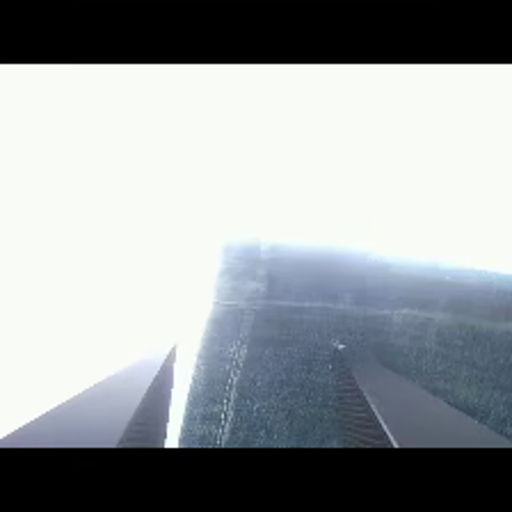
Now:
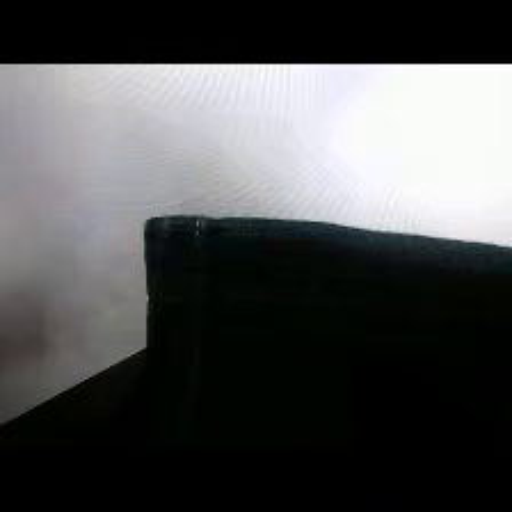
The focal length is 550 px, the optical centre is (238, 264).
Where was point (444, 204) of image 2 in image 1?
[426, 237]
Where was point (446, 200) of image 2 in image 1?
[427, 233]
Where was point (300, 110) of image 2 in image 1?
[319, 162]
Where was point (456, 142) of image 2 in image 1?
[433, 191]
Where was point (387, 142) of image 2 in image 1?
[383, 189]
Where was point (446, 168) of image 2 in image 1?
[426, 210]
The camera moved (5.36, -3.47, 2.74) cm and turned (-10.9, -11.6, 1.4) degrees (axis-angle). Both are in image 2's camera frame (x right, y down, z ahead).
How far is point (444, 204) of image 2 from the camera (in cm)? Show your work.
Match in image 1: (426, 237)
Lens distortion: small
Corrected for the turn = (426, 237) rotated by (10.9, 11.6, -1.4) degrees = (568, 115)
Shift in x = 568 − 444 = 124 px
Pixels from centre = 568 − 238 = 330 px
Depth = (focal length × move right − pixels from centre × move ahead) / shift = (550 × 5.36 − 330 × 2.74) / 124 = (2948 − 904.2) / 124 = 2043.8 / 124 = 16.5 cm
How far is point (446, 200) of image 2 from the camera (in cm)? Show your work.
Match in image 1: (427, 233)
Lens distortion: small
Corrected for the turn = (427, 233) rotated by (10.9, 11.6, -1.4) degrees = (570, 110)
Shift in x = 570 − 446 = 124 px
Pixels from centre = 570 − 238 = 332 px
Depth = (focal length × move right − pixels from centre × move ahead) / shift = (550 × 5.36 − 332 × 2.74) / 124 = (2948 − 909.68) / 124 = 2038.32 / 124 = 16.4 cm
